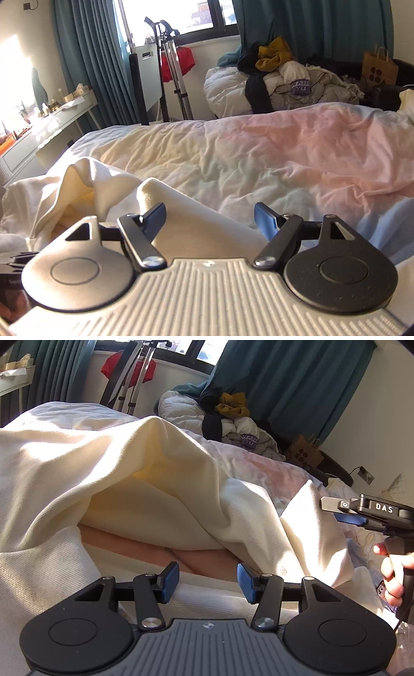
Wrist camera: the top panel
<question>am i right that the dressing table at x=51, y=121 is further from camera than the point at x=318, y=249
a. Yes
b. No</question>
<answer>a</answer>
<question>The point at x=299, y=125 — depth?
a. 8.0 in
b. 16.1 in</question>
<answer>b</answer>
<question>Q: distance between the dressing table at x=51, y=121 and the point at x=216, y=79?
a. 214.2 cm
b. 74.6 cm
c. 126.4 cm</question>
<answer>c</answer>
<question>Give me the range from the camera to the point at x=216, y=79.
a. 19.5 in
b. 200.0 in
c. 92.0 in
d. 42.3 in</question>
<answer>d</answer>
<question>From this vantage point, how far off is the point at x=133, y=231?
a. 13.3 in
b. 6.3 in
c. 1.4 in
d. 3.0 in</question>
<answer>d</answer>
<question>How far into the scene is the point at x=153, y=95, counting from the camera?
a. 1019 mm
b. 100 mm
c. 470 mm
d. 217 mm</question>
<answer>a</answer>
